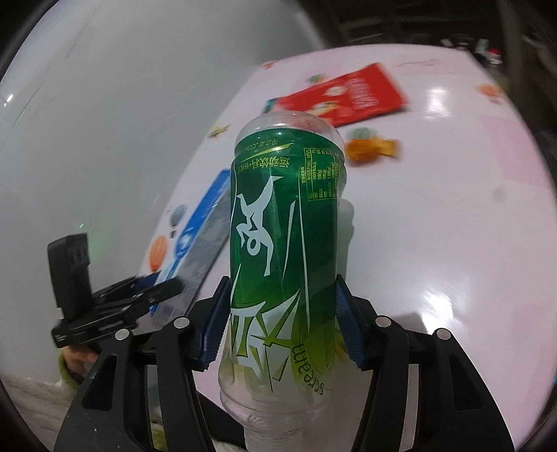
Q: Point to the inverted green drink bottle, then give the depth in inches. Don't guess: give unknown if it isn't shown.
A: (284, 250), 3.5 inches
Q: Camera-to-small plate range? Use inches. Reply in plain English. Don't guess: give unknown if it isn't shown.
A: unknown
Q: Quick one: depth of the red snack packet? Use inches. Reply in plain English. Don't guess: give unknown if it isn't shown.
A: In this image, the depth of the red snack packet is roughly 9.8 inches.
